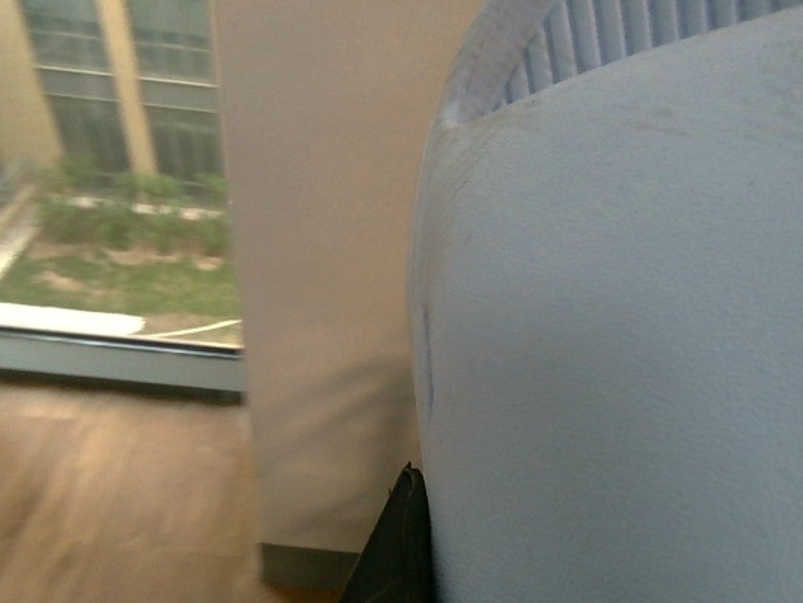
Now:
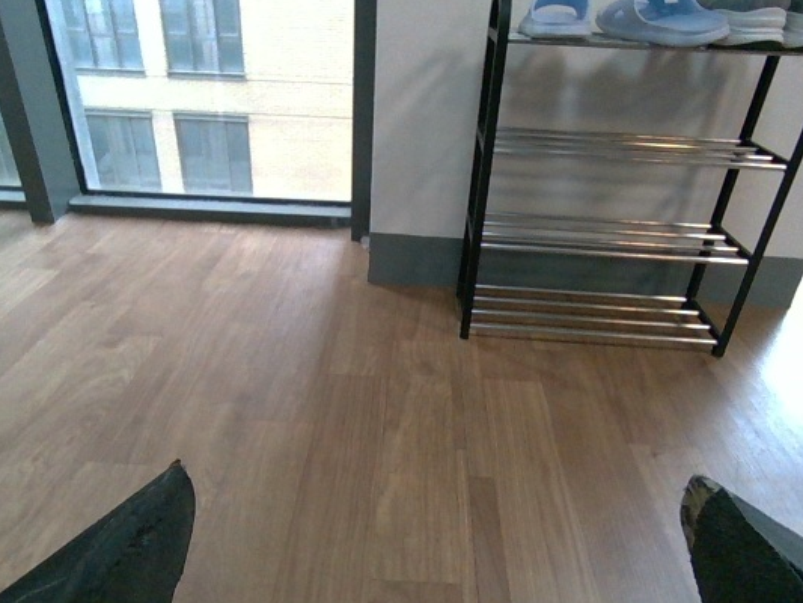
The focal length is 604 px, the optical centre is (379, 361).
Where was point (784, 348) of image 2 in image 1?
hidden
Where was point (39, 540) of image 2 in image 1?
out of view
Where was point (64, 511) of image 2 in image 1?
out of view
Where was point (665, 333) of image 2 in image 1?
hidden
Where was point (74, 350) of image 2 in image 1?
out of view
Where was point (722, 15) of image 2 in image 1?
out of view
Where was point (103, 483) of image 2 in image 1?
out of view
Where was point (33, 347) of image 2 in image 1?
out of view
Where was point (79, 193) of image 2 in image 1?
out of view
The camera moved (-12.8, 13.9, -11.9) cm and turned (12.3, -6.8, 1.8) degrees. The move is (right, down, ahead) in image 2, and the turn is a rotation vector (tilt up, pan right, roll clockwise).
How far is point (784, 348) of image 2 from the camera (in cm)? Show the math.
In image 1: hidden, so can't triangulate
Depth: about 110.1 cm
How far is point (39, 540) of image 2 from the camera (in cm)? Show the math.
In image 1: out of view, so can't triangulate
Depth: about 71.9 cm
